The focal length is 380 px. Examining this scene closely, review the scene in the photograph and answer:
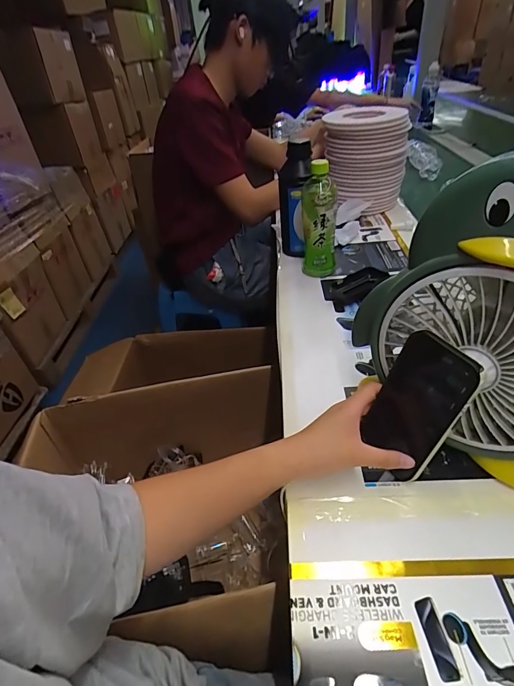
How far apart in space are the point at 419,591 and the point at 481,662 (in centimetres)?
5.6

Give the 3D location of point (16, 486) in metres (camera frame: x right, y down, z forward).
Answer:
(-0.158, 0.094, 0.252)

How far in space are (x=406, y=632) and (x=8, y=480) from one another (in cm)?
31.6

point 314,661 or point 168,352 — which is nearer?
point 314,661

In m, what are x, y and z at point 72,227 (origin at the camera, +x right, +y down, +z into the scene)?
(-1.020, -0.637, 2.126)

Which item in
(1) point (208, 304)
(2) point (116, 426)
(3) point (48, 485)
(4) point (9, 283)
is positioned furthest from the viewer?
(4) point (9, 283)

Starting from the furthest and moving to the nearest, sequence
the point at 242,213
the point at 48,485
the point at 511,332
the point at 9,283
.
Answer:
the point at 9,283 > the point at 242,213 > the point at 511,332 > the point at 48,485

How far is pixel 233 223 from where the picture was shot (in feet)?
3.85

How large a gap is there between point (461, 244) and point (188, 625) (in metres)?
0.49

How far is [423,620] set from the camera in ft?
1.01

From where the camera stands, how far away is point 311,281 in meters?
0.74

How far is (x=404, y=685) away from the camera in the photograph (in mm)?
278

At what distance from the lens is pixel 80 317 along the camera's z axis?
2.10 metres

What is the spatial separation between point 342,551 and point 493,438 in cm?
18.5

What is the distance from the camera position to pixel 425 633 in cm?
30.1

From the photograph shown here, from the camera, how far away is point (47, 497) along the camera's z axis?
0.27 m

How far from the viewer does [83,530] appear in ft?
0.95

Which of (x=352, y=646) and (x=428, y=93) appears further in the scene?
(x=428, y=93)

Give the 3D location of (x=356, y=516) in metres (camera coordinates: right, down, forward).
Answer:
(0.098, 0.171, 0.380)

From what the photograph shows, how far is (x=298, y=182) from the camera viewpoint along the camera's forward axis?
72.7 cm

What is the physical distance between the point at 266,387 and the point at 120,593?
47.0 cm

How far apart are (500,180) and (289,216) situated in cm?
51.3
